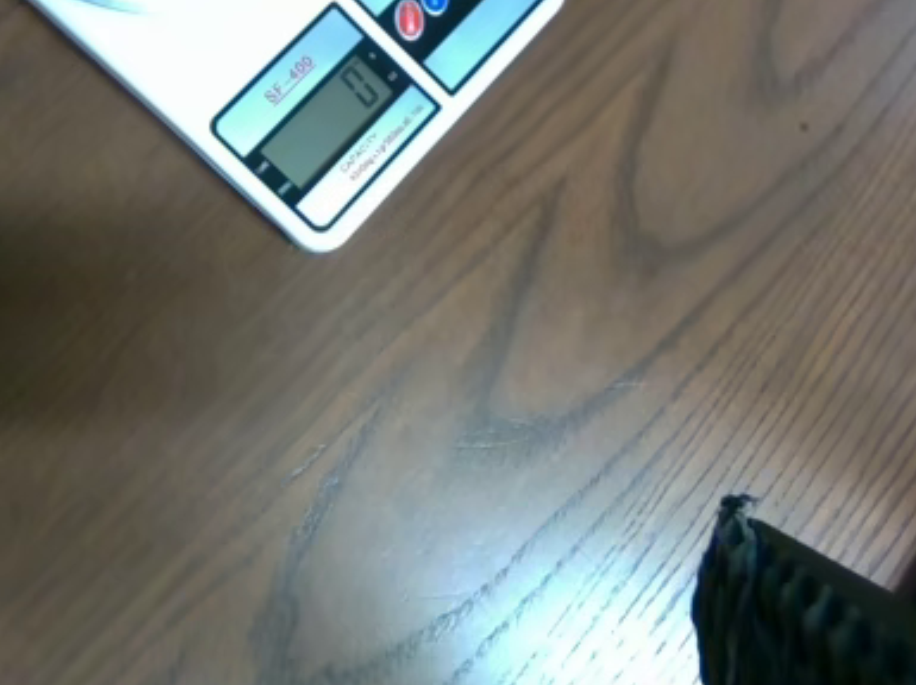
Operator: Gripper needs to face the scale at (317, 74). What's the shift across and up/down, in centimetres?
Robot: 0.9 centimeters left, then 1.9 centimeters up
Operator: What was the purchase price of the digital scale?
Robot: The photo cannot show that.
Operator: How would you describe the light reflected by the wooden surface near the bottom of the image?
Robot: A bright, bluish-white glare is reflected there.
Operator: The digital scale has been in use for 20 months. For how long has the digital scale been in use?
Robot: The digital scale has been in use for 20 months.
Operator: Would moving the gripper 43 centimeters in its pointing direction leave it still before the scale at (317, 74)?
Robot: no
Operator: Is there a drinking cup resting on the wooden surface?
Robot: No, none is visible.
